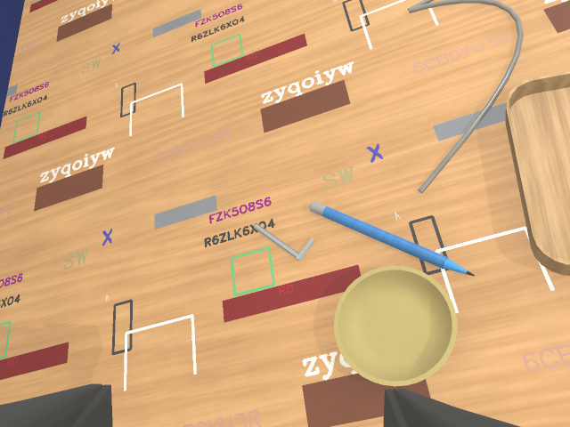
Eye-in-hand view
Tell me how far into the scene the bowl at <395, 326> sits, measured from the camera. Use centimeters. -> It's 32.9 cm away.
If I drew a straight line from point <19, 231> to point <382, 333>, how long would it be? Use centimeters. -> About 36.6 cm.
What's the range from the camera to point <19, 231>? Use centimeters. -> About 49.4 cm.
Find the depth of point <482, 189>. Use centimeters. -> Close to 35.6 cm.
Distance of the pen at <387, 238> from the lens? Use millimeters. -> Roughly 354 mm from the viewpoint.
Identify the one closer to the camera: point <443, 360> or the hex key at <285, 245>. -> Point <443, 360> is closer to the camera.
